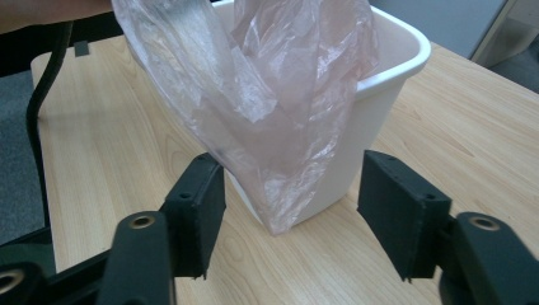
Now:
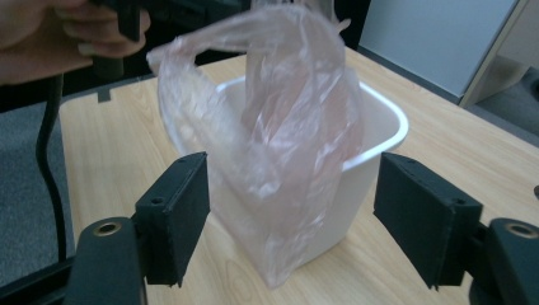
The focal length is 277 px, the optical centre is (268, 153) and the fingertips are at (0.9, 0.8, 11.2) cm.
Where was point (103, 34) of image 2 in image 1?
out of view
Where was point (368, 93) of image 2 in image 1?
[378, 14]
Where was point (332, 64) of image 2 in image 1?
out of view
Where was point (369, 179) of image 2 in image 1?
[385, 108]
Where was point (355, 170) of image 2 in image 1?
[369, 94]
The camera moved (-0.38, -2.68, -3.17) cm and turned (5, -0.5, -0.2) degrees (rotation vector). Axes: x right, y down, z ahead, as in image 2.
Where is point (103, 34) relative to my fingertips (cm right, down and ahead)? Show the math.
In image 1: out of view, so can't triangulate
Depth ≈ 21.6 cm
Right of the camera = (x − centre x) × depth / focal length = (103 − 268) × 21.6 / 277 = -12.9 cm
Down from the camera = (y − centre y) × depth / focal length = (34 − 153) × 21.6 / 277 = -9.3 cm
From the fingertips = (right, down, depth) − fingertips = (-12.9, -9.3, 21.6) − (0.9, 0.8, 11.2) = (-13.8, -10.1, 10.4) cm
Between the fingers? no
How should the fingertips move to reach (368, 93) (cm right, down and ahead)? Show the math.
In image 1: (378, 14)
Lens distortion: small
Without the rotation = (378, 14) rotated by (-5, 0.5, 0.2) degrees = (377, 43)
Shift in y = 43 − 93 = -50 px
Pixels from centre = 43 − 153 = -110 px
Depth = (focal length × move down − pixels from centre × move ahead) / shift = (277 × (-2.68) − (-110) × (-3.17)) / (-50) = (-742.36 − 348.7) / (-50) = -1091.06 / (-50) = 21.8 cm
Right of the camera = (x − centre x) × depth / focal length = (368 − 268) × 21.8 / 277 = 7.9 cm
Down from the camera = (y − centre y) × depth / focal length = (93 − 153) × 21.8 / 277 = -4.7 cm
From the fingertips = (right, down, depth) − fingertips = (7.9, -4.7, 21.8) − (0.9, 0.8, 11.2) = (7.0, -5.5, 10.6) cm
Between the fingers? no
